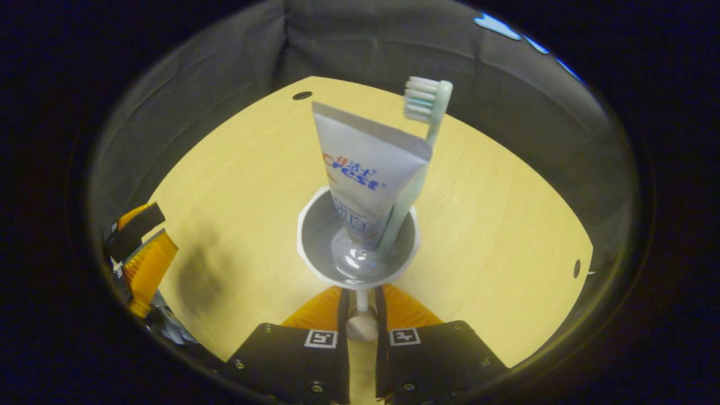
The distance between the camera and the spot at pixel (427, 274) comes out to 18.4 centimetres.
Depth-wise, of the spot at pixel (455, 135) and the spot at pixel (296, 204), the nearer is the spot at pixel (296, 204).
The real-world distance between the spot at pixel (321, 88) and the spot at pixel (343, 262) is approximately 47.9 centimetres.
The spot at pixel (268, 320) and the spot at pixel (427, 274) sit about 20.6 centimetres from each other.
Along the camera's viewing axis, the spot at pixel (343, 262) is 15.5 centimetres out.
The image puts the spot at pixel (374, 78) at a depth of 41.2 centimetres.
